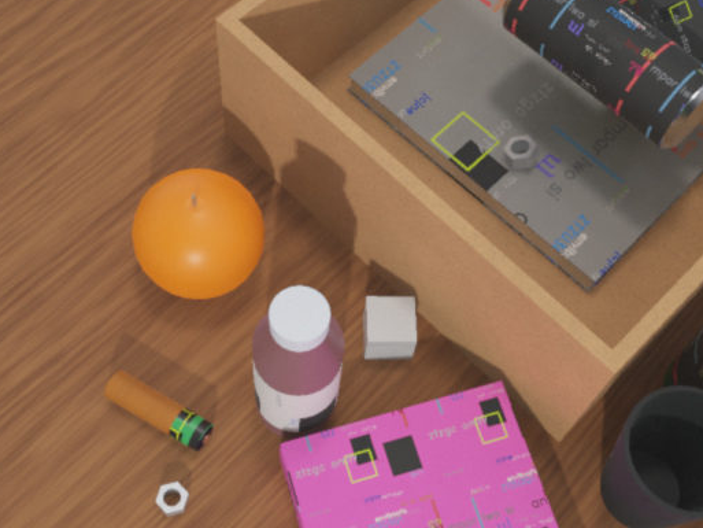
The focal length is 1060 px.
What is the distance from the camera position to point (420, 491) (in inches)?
23.46

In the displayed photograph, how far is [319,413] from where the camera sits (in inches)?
23.70

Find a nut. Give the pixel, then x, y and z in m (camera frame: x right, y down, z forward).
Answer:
(520, 146), at (0.111, -0.078, 0.702)

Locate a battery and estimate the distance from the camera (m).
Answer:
(158, 410), 0.617 m

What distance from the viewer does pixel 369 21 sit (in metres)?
0.748

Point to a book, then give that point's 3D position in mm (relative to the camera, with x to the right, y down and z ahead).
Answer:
(507, 93), at (107, -116, 728)

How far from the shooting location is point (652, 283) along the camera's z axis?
0.690 meters

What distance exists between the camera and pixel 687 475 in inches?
24.43

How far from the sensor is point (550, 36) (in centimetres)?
64.0

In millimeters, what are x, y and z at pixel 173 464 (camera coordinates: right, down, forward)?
(-104, 117, 622)

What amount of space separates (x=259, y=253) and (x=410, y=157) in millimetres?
139

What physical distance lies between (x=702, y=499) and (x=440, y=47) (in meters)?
0.347

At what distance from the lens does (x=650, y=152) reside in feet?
2.342

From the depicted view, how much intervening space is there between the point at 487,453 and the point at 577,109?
0.842 ft

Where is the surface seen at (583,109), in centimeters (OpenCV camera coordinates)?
(15.9, -10.6, 72.6)

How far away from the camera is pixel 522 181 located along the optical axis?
27.47 inches
